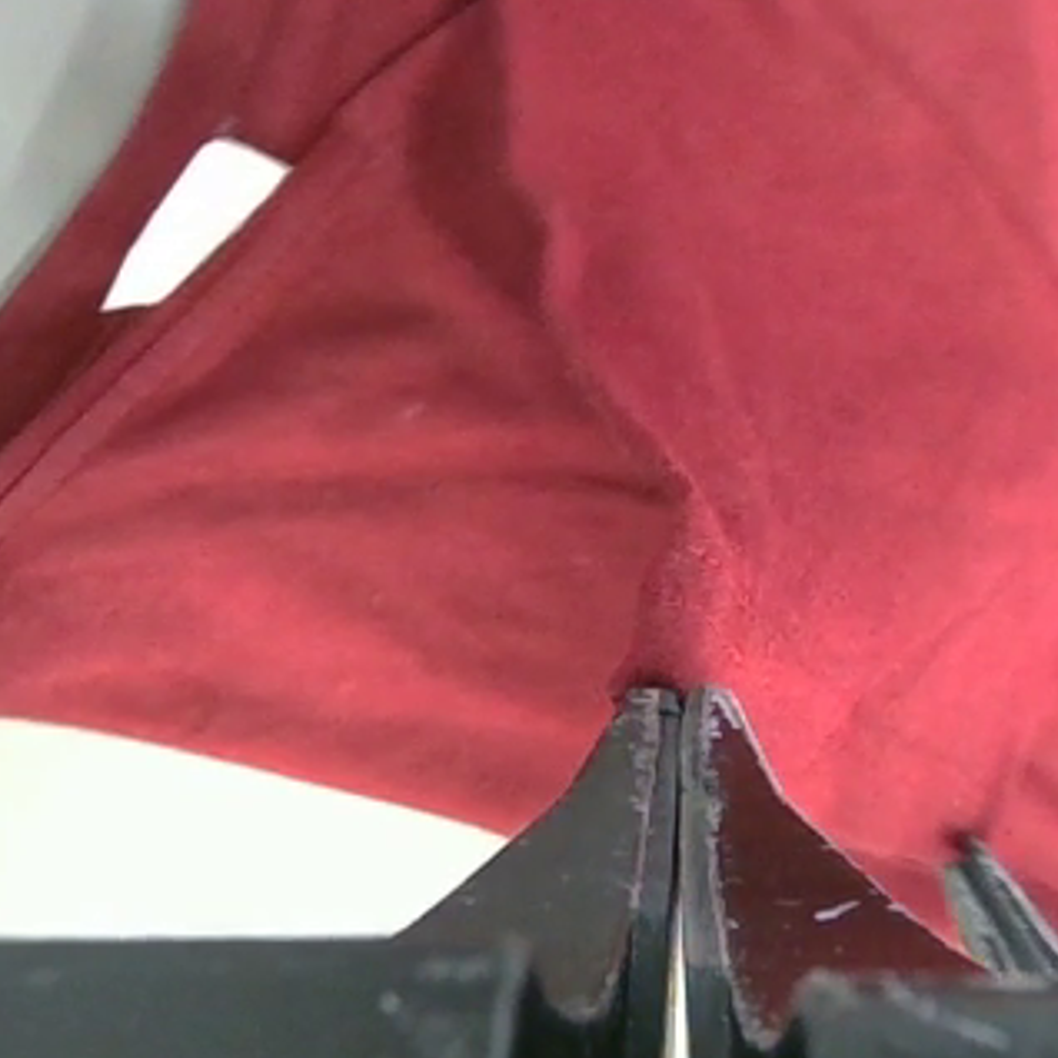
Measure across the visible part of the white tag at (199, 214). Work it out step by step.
True size ~ 3.5 cm
Endpoints: (125, 307), (254, 146)
Size in pixels = sqrt((254 - 125)**2 + (307 - 146)**2) = 206 px
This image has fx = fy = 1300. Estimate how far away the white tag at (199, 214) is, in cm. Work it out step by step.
Depth = focal length * true size / size in pixels = 1300 * 3.5 / 206 = 22.1 cm
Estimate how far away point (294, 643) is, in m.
0.265
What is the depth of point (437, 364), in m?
0.256
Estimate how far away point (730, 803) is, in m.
0.101
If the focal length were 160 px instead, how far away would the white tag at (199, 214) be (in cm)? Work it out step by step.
Depth = focal length * true size / size in pixels = 160 * 3.5 / 206 = 2.7 cm
